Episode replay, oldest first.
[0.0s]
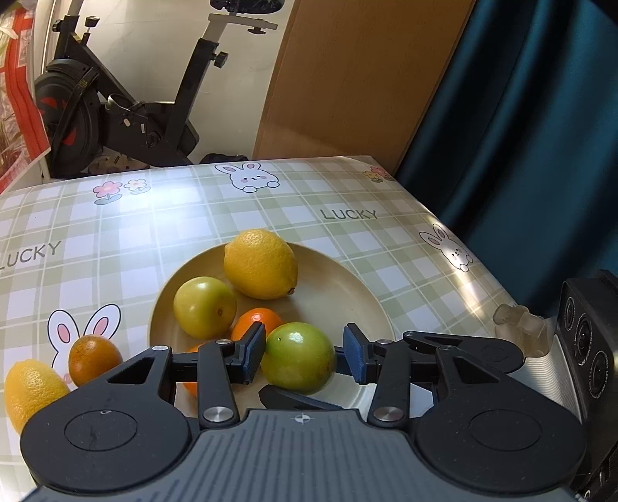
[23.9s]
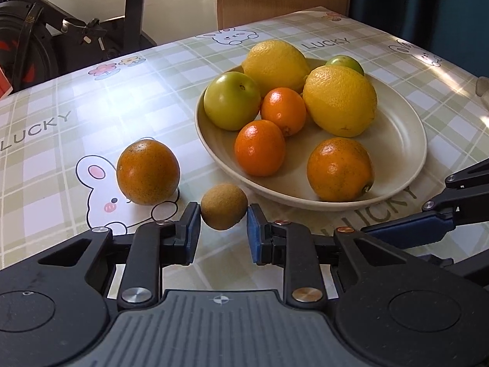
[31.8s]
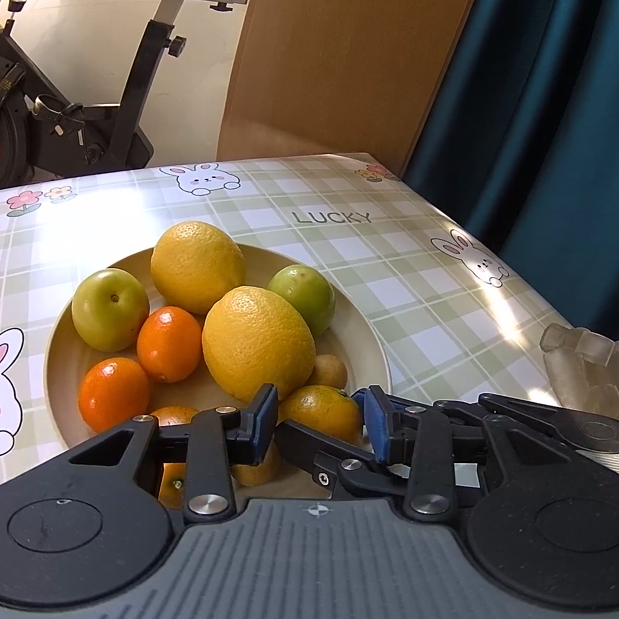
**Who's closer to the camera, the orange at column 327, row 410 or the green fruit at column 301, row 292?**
The orange.

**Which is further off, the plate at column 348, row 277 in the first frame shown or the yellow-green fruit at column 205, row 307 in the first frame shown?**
The plate.

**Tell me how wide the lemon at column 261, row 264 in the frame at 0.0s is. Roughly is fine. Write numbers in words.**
Six centimetres.

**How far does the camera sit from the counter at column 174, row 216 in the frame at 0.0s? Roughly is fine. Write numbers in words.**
Thirty centimetres.

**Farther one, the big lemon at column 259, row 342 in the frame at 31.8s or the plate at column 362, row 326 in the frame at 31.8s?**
The plate.

